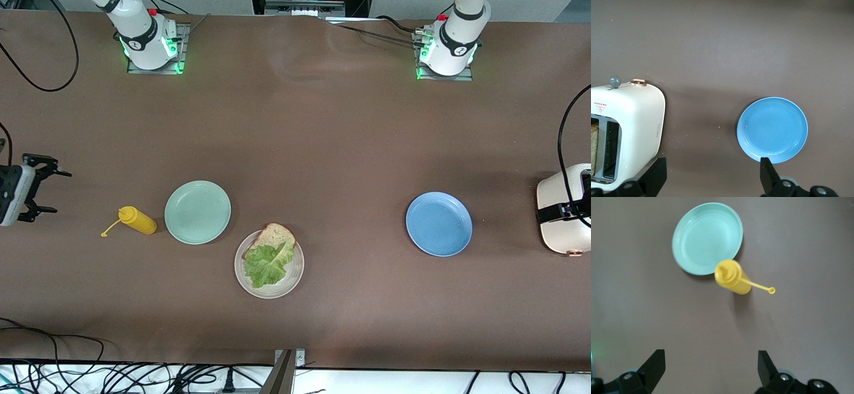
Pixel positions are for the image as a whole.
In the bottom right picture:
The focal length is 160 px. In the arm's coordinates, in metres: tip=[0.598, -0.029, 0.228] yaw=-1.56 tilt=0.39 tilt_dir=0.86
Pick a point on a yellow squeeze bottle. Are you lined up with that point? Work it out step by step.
Yellow squeeze bottle: at (733, 277)
Going straight down, the gripper lands at: (746, 333)
Gap right in the picture ≈ 0.004 m
Gap up in the picture ≈ 0.101 m
Picture right, in the arm's axes = (cos(yaw), sin(yaw)) = (cos(-1.56), sin(-1.56)) = (0.011, -1.000)
Picture up, in the arm's axes = (-sin(yaw), cos(yaw)) = (1.000, 0.011)
Move = gap right · picture right + gap up · picture up = 0.004 · (0.011, -1.000) + 0.101 · (1.000, 0.011) = (0.101, -0.003) m
Target = tip + move = (0.598, -0.029) + (0.101, -0.003) = (0.699, -0.032) m
Distance to move = √(0.101² + (-0.003)²) = 0.101 m
Lined up (within 0.02 m)? 0.101 ≥ 0.02, so no
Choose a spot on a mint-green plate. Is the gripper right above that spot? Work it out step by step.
Mint-green plate: at (708, 237)
Going straight down, the gripper lands at: (746, 333)
Gap right in the picture ≈ -0.097 m
Gap up in the picture ≈ 0.256 m
Picture right, in the arm's axes = (cos(yaw), sin(yaw)) = (cos(-1.56), sin(-1.56)) = (0.011, -1.000)
Picture up, in the arm's axes = (-sin(yaw), cos(yaw)) = (1.000, 0.011)
Move = gap right · picture right + gap up · picture up = -0.097 · (0.011, -1.000) + 0.256 · (1.000, 0.011) = (0.255, 0.100) m
Target = tip + move = (0.598, -0.029) + (0.255, 0.100) = (0.853, 0.071) m
Distance to move = √(0.255² + 0.100²) = 0.274 m
Lined up (within 0.02 m)? 0.274 ≥ 0.02, so no
